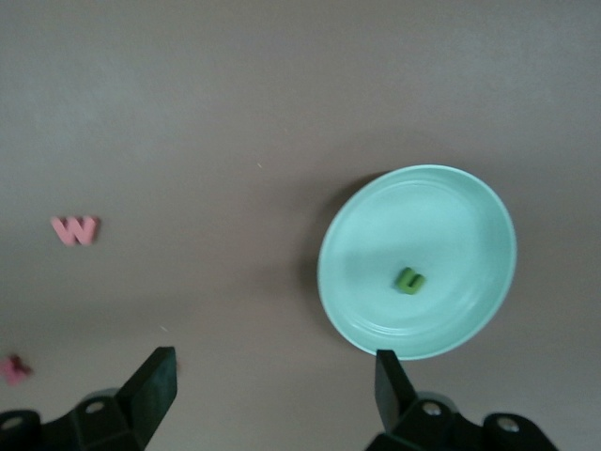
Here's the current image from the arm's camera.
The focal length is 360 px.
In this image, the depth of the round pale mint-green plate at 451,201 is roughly 355 mm.
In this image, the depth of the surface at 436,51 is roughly 328 mm.
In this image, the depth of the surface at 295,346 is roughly 383 mm.
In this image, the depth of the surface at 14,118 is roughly 303 mm.
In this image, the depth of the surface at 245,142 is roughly 329 mm.
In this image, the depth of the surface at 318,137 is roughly 335 mm.
